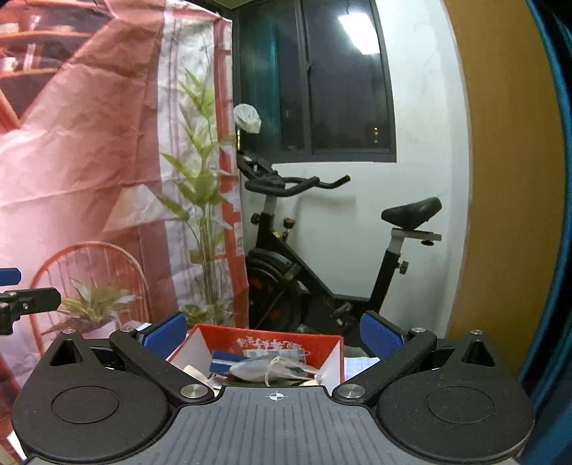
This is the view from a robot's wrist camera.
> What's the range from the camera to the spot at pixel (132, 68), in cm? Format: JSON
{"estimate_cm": 59.7}
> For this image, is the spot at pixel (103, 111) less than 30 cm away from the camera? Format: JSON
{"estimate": false}
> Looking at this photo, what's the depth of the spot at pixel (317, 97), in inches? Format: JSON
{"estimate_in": 53.4}
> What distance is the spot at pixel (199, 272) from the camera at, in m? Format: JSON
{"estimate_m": 0.996}
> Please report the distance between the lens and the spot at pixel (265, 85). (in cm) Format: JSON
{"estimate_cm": 153.5}
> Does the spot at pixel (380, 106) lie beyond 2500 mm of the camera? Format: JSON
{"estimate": false}
